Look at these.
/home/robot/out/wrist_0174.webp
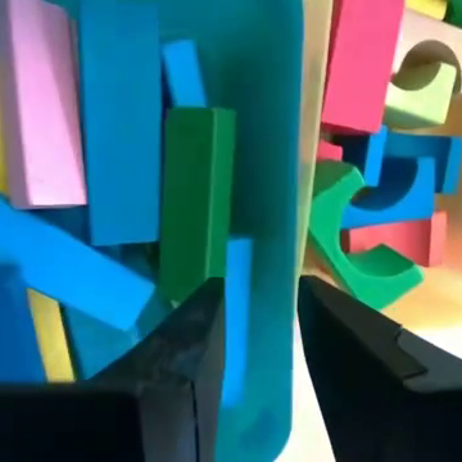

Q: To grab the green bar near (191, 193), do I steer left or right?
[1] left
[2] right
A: [1]
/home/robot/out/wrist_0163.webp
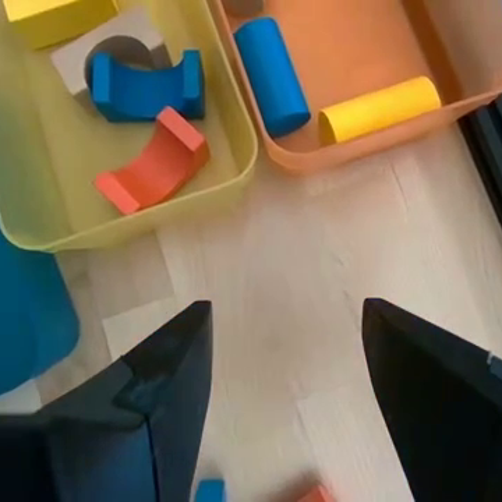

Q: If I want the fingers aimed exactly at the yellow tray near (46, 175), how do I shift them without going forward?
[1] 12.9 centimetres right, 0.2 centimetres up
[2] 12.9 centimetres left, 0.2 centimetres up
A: [2]
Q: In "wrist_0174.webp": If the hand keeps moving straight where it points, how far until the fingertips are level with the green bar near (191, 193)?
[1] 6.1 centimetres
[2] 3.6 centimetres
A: [1]
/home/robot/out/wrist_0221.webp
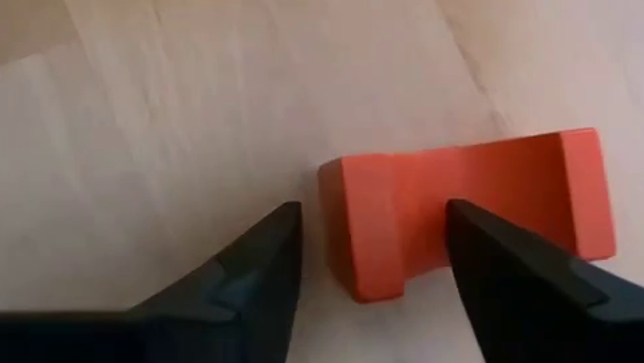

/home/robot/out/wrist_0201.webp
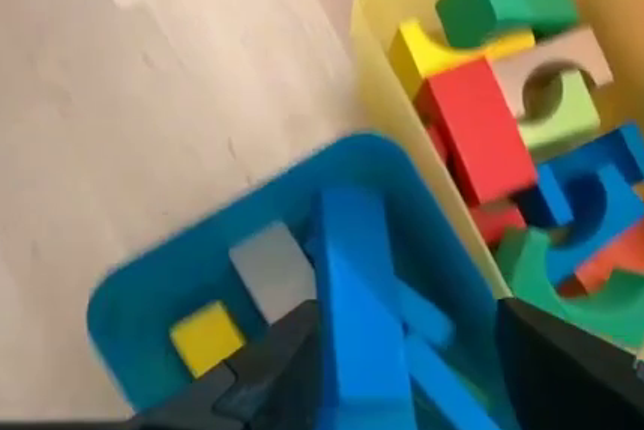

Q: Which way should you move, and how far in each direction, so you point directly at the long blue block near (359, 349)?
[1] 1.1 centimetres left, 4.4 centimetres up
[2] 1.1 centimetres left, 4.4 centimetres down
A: [2]
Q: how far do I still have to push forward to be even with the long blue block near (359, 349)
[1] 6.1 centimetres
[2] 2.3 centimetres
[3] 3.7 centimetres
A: [1]
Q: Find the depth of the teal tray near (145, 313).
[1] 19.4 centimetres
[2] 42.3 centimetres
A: [1]
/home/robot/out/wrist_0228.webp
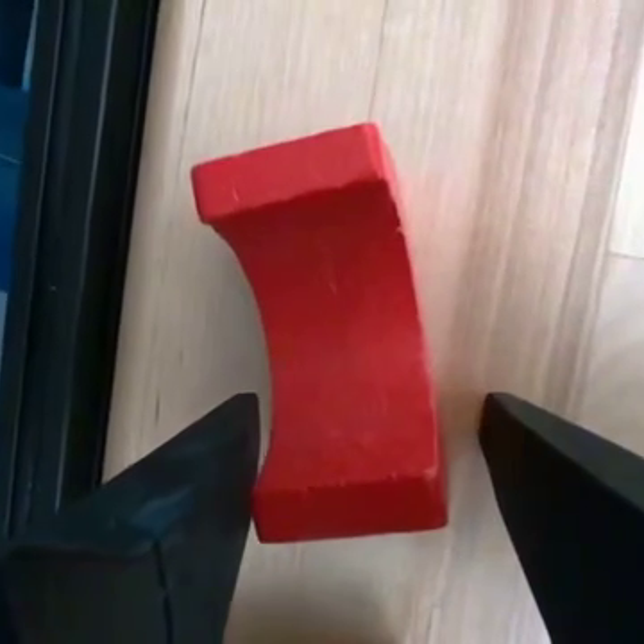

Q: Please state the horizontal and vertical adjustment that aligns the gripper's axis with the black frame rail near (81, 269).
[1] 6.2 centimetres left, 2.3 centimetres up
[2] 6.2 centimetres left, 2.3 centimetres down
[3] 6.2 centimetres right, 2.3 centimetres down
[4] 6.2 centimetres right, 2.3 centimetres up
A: [1]
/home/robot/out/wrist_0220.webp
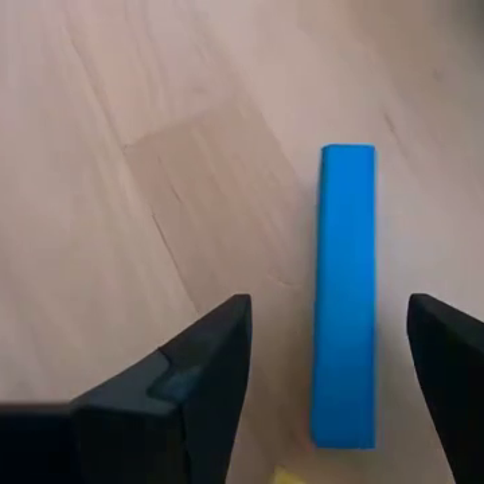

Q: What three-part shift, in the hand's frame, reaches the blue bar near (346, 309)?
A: 0.2 centimetres right, 0.4 centimetres up, 0.3 centimetres back
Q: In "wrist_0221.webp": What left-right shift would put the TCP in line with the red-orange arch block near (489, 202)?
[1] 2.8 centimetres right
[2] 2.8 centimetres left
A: [1]
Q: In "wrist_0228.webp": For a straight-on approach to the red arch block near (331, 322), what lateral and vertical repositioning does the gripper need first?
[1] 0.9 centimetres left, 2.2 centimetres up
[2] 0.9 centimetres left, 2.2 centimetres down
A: [1]
